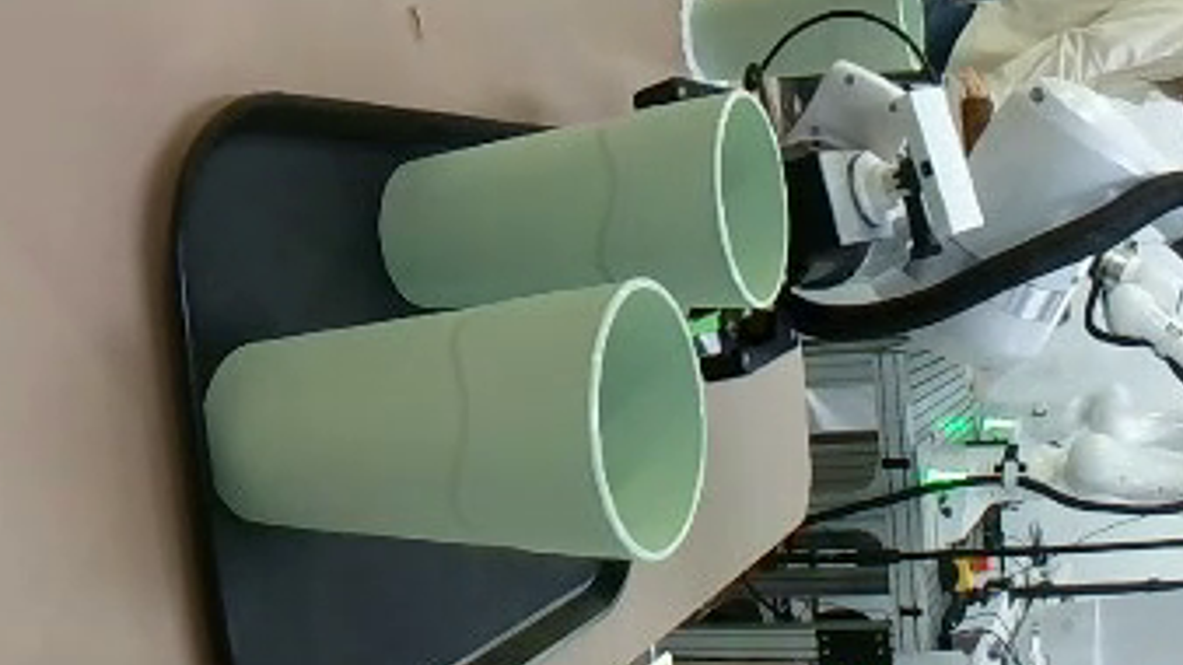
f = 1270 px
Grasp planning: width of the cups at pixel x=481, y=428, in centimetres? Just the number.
7.3
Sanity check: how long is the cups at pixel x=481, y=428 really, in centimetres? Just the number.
17.0
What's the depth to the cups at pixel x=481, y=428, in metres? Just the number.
0.361
